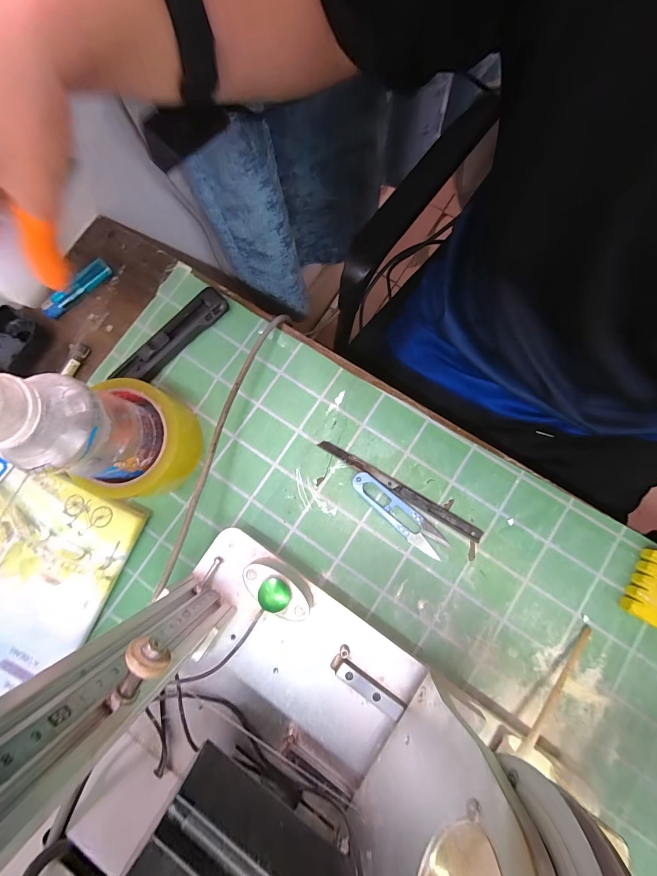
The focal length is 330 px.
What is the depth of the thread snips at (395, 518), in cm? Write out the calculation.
Edge pixels: (351, 482), (440, 558)
Real size across the line of sight ≈ 10.5 cm
Apparent size = √((440 − 351)² + (558 − 482)²) = 117 px
Distance = focal length × real size / apparent size = 330 × 10.5 / 117 = 29.6 cm
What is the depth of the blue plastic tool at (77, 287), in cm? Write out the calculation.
Edge pixels: (43, 313), (108, 264)
Real size across the line of sight ≈ 8.3 cm
Apparent size = √((108 − 43)² + (313 − 264)²) = 81 px
Distance = focal length × real size / apparent size = 330 × 8.3 / 81 = 33.8 cm
